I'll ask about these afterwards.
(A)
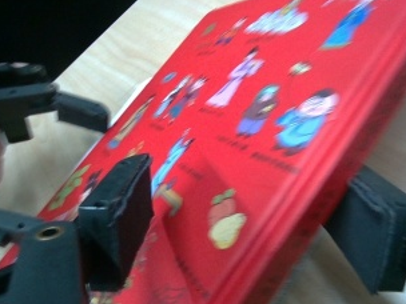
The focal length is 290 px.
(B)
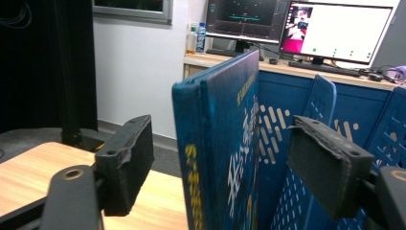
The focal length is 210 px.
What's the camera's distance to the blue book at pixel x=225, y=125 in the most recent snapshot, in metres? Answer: 0.089 m
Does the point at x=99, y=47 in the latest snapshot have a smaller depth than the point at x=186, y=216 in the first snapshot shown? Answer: No
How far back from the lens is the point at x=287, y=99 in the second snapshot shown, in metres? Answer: 0.267 m
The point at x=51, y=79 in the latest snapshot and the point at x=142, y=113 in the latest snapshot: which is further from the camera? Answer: The point at x=142, y=113 in the latest snapshot
